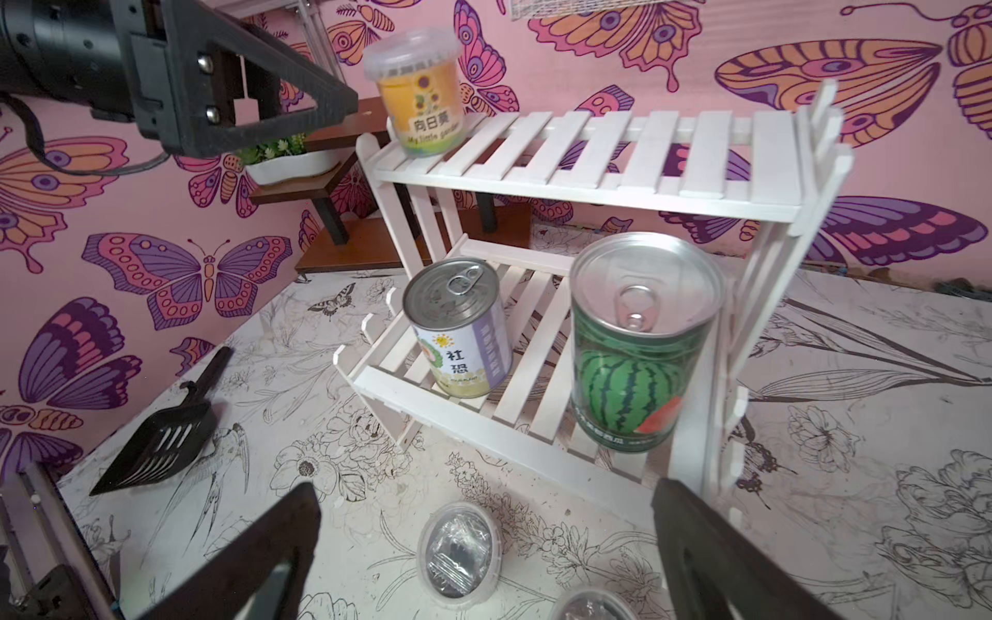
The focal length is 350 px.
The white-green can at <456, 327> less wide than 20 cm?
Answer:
Yes
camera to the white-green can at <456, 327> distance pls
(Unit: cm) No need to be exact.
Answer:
The depth is 24 cm.
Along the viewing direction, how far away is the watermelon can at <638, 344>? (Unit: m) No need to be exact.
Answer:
Close to 0.17 m.
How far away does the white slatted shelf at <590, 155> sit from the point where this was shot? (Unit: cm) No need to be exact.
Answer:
It's about 22 cm away.
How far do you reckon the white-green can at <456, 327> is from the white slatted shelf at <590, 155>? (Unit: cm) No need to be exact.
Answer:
Best guess: 14 cm.
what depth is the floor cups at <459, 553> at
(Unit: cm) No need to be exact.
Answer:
About 28 cm from the camera.
